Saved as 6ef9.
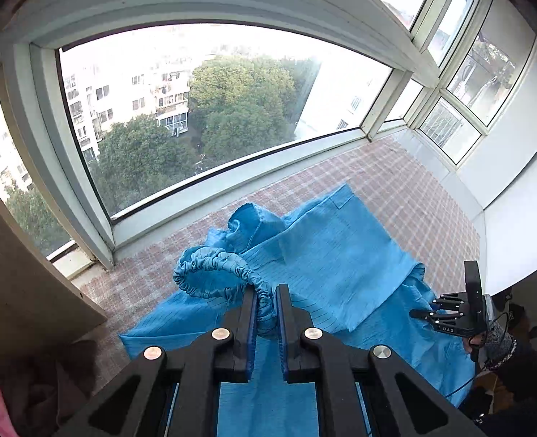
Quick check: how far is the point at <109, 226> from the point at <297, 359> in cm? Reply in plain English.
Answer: Roughly 32.5 centimeters in a straight line.
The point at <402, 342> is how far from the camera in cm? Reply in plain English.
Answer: It's roughly 29.6 centimeters from the lens.
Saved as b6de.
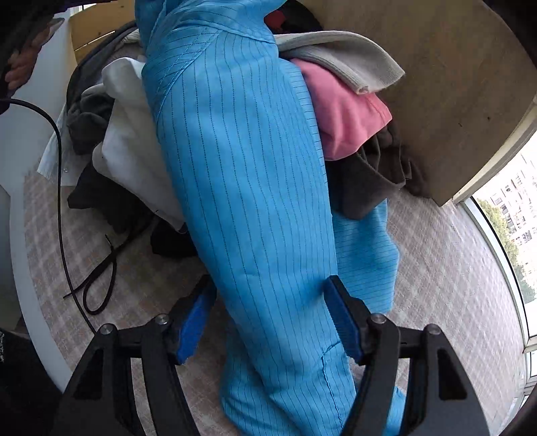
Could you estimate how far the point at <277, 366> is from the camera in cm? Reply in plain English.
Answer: Maybe 11.3 centimeters.
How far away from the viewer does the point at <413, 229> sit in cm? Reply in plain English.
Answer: Maybe 26.6 centimeters.
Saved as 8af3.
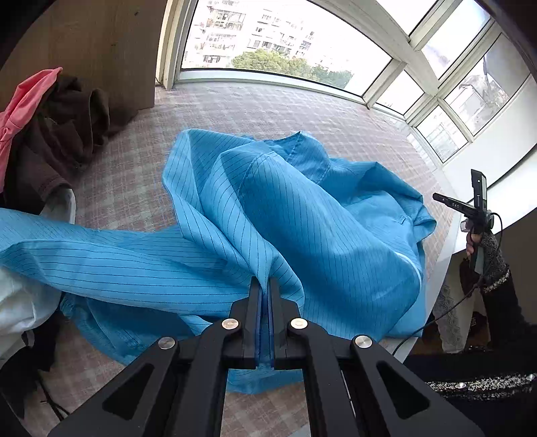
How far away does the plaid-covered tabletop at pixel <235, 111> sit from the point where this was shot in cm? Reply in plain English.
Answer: It's roughly 37.3 centimeters from the lens.
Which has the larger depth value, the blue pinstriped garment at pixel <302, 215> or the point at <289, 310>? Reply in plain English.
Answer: The blue pinstriped garment at pixel <302, 215> sits farther back.
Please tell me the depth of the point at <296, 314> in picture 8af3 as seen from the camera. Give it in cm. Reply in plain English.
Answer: The point at <296, 314> in picture 8af3 sits about 8.1 centimeters away.
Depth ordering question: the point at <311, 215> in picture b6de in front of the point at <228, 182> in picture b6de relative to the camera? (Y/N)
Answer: N
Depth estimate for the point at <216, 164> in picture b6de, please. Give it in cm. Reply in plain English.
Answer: Roughly 8.1 centimeters from the viewpoint.
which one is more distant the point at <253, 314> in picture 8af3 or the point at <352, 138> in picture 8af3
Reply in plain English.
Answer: The farther one is the point at <352, 138> in picture 8af3.
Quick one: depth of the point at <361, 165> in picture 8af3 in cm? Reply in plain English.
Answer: Somewhere near 29.2 centimeters.
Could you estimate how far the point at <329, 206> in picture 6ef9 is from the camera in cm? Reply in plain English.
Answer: 42.9 centimeters or so.
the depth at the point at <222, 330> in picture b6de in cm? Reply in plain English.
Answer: Roughly 17.3 centimeters.
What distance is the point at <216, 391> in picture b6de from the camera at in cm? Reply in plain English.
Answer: About 14.4 centimeters.
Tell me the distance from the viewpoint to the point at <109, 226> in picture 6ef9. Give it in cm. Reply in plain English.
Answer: Approximately 27.2 centimeters.
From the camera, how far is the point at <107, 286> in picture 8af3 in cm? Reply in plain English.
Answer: About 9.1 centimeters.
